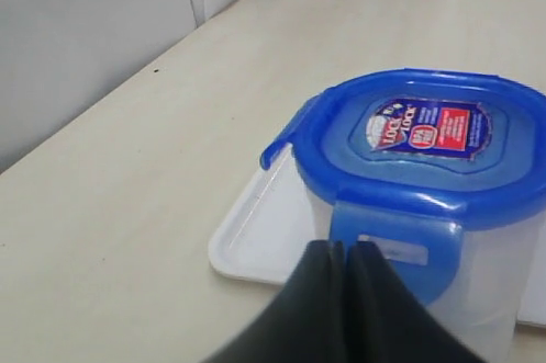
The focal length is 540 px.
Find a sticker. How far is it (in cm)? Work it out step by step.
Location: (411, 125)
Opposite edges: (367, 122), (490, 132)
Size in the image = sqrt((490 - 367)^2 + (132 - 122)^2) = 123 px
Physical size ≈ 3.7 cm
Depth = focal length * physical size / size in the image = 540 * 3.7 / 123 = 16.2 cm
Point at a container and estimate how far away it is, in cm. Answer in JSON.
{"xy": [441, 167], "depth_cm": 14.8}
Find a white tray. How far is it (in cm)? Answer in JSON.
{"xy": [257, 246], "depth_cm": 37.9}
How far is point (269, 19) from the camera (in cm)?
78.3
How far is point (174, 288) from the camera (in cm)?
35.1
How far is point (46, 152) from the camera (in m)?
0.500
